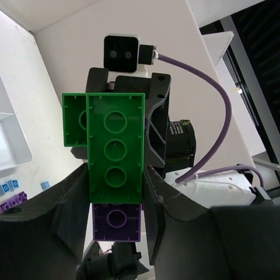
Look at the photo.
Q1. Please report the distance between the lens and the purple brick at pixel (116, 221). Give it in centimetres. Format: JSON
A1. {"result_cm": 14.6}

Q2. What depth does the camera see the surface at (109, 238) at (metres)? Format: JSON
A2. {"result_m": 0.147}

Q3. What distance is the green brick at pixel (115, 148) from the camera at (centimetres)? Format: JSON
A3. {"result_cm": 13.6}

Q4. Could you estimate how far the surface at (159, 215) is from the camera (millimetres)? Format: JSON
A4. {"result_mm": 77}

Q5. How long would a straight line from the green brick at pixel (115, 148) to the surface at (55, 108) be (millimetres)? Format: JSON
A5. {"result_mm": 662}

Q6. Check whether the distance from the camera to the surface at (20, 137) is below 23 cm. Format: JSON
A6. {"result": false}

